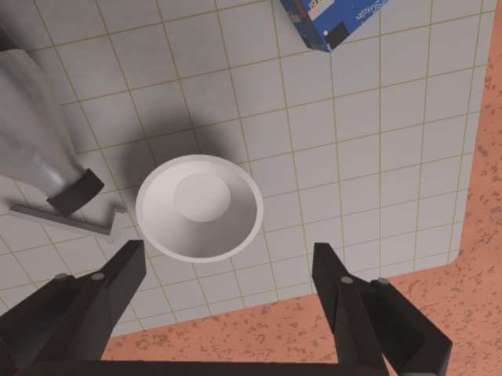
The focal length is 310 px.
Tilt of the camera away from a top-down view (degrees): 27
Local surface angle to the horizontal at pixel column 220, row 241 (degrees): 51
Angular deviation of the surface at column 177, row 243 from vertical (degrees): 38
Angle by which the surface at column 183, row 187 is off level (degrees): 0
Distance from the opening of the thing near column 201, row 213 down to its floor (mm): 22
